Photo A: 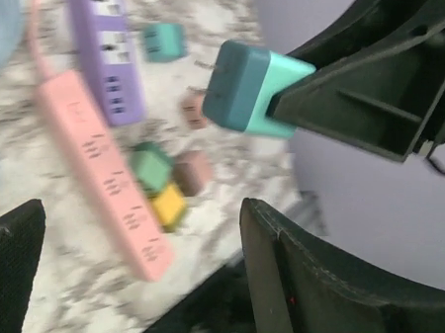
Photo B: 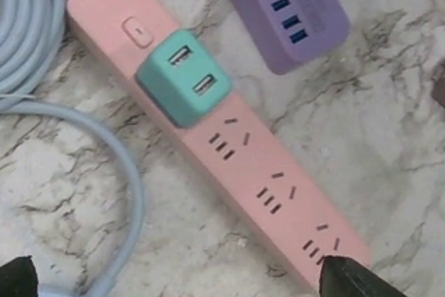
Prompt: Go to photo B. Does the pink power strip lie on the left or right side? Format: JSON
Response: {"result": "left"}

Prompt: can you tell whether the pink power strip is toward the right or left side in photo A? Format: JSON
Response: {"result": "left"}

